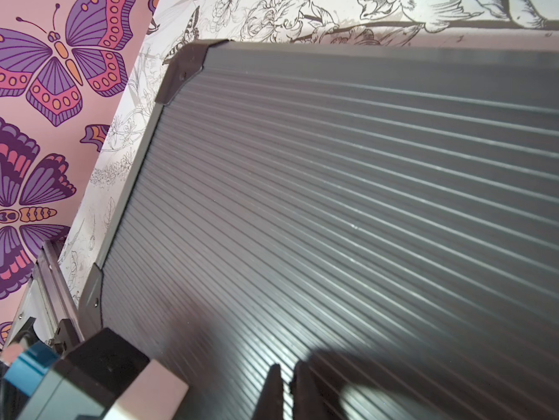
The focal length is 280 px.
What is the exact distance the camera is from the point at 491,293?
0.234 ft

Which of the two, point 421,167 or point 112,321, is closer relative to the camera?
point 421,167

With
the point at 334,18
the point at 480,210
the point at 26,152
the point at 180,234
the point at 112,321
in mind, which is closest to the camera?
the point at 480,210

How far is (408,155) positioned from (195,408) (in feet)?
0.416

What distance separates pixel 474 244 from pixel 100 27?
654 millimetres

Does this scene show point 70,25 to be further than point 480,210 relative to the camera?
Yes

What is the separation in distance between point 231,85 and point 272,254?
0.090 meters

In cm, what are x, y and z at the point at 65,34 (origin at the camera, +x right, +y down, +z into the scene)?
(-35.6, -27.2, 49.3)

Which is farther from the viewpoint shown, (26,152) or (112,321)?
(26,152)

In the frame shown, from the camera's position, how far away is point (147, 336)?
0.152m

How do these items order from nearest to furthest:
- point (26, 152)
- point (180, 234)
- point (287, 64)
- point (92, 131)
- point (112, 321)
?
point (287, 64), point (180, 234), point (112, 321), point (26, 152), point (92, 131)

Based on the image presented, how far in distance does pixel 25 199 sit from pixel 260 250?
0.618 m

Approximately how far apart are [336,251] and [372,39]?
19.3 centimetres

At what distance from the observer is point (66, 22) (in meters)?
0.489

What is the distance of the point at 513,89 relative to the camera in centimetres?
7.8

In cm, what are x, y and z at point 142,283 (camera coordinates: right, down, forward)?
(-7.8, 3.9, 16.4)

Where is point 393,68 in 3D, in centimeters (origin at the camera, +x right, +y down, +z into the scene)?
(4.0, -4.6, 10.0)

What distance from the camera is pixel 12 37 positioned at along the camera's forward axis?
1.491 ft

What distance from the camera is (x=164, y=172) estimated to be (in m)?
0.176

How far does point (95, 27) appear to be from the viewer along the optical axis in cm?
51.6

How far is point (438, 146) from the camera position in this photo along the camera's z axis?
0.086m

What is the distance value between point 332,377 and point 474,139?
0.080m

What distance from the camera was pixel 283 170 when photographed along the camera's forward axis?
120mm
